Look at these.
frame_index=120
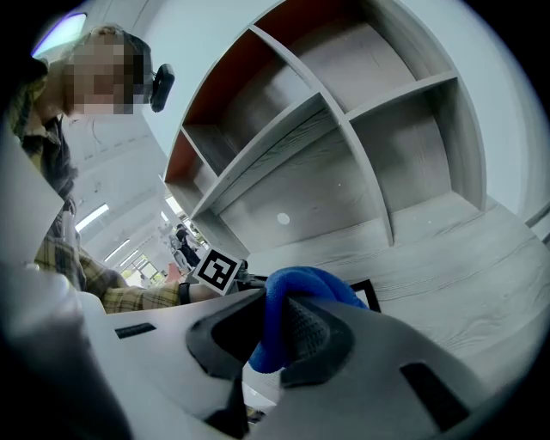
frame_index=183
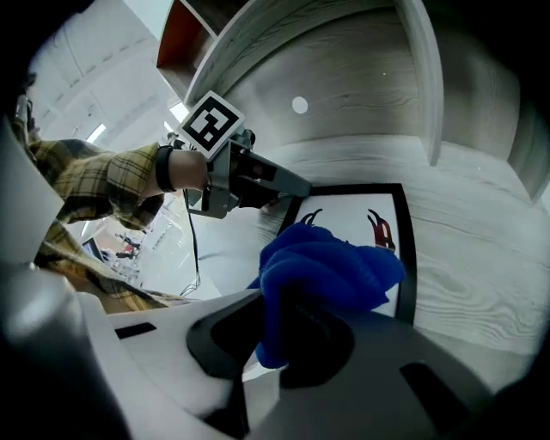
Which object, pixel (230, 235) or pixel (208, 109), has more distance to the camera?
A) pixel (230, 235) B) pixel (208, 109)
A
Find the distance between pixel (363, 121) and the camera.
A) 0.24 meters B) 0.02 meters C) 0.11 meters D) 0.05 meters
A
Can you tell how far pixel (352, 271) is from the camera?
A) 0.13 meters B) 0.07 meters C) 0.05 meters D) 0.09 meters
D
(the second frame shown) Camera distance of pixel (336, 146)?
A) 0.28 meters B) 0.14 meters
A
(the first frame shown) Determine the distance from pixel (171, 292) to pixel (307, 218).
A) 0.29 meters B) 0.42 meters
B
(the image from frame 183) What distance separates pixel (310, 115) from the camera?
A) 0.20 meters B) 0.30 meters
B
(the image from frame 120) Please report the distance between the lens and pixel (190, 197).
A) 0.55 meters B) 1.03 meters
A
